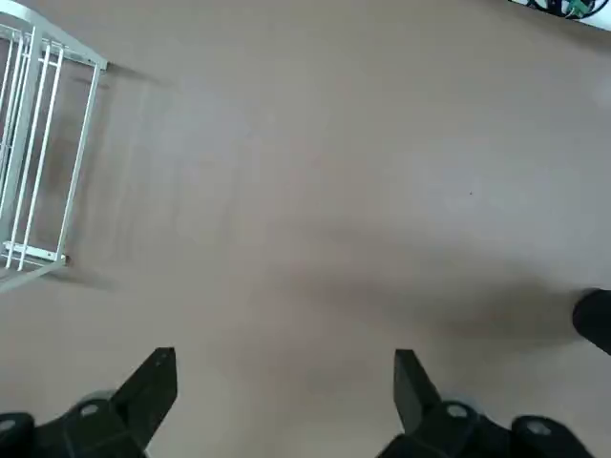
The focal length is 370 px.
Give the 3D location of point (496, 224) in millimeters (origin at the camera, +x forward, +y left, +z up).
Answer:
(621, -320, 16)

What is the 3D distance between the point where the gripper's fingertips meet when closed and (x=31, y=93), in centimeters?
42.5

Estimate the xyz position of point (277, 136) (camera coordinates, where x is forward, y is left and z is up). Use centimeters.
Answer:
(57.2, 4.6, 15.0)

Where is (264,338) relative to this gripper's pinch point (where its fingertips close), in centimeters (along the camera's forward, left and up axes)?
(46.0, 6.2, -12.3)

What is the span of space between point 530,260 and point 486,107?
0.893 ft

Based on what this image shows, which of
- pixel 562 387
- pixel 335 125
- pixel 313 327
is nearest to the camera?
pixel 335 125

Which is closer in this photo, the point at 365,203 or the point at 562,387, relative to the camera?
the point at 365,203

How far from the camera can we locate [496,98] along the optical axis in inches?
23.25

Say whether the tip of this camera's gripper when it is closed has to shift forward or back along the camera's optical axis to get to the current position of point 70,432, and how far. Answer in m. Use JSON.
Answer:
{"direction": "back", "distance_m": 0.068}

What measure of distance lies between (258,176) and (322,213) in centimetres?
11.6

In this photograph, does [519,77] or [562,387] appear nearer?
[519,77]

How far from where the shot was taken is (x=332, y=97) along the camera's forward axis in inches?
22.43

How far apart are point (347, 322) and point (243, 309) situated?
17.3 centimetres

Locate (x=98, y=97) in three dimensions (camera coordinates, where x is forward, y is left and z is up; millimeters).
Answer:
(543, 308, 202)

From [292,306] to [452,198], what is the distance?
0.317 metres

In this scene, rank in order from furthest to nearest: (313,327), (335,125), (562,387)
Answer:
(562,387)
(313,327)
(335,125)

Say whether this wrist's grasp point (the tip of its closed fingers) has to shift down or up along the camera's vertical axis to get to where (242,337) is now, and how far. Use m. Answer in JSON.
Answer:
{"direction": "down", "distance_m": 0.120}

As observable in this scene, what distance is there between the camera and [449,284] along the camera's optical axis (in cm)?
62.9

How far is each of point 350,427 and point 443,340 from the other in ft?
0.741

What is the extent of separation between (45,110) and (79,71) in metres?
0.076

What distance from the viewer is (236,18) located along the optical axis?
542 millimetres

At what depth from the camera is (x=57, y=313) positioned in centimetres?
58.3

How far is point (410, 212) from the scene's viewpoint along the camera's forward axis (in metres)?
0.606

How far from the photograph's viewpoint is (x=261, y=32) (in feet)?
1.796

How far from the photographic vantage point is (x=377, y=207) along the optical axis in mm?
600

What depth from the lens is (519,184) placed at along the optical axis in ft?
2.014

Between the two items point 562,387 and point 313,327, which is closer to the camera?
point 313,327
